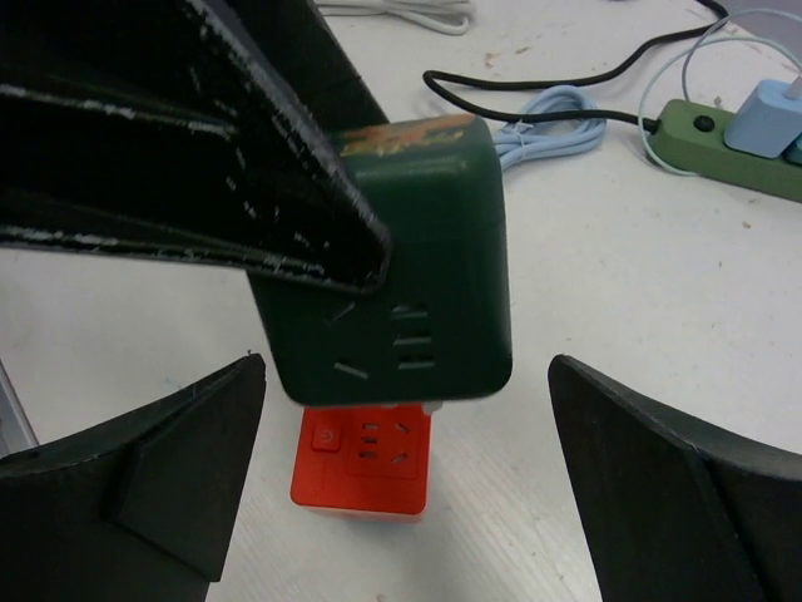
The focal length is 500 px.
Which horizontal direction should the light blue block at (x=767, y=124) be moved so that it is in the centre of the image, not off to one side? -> Left.
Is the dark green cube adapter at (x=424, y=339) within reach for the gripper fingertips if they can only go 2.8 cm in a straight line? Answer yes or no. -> No.
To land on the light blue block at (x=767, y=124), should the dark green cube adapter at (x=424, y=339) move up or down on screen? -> Up.
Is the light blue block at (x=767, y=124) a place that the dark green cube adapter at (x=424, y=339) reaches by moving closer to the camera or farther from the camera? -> Farther.
